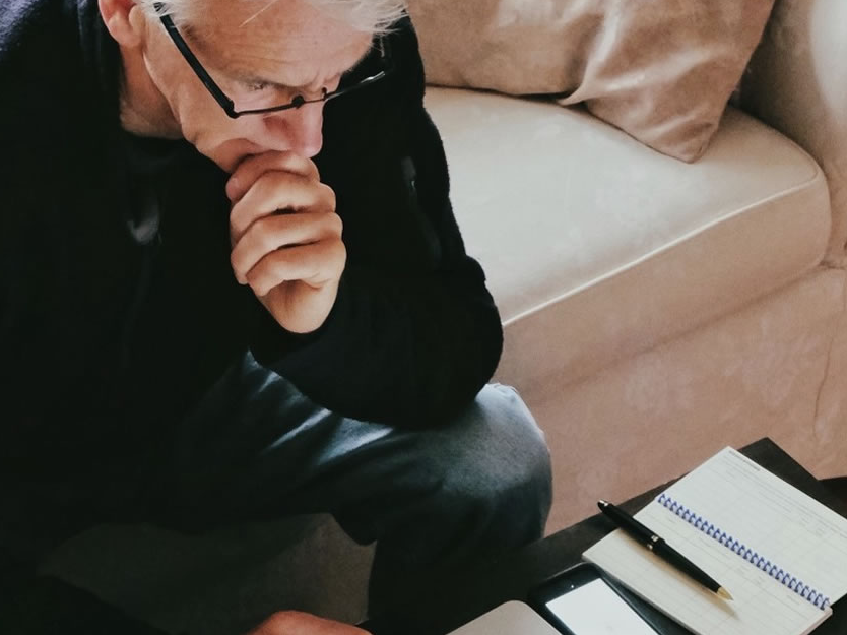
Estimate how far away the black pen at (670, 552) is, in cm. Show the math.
Edges: (598, 502), (730, 600)
Real size across the line of sight ≈ 13.4 cm
Apparent size = √((730 - 598)² + (600 - 502)²) = 164 px
Focal length ≈ 1220 px
Depth = focal length × real size / apparent size = 1220 × 13.4 / 164 = 99.7 cm
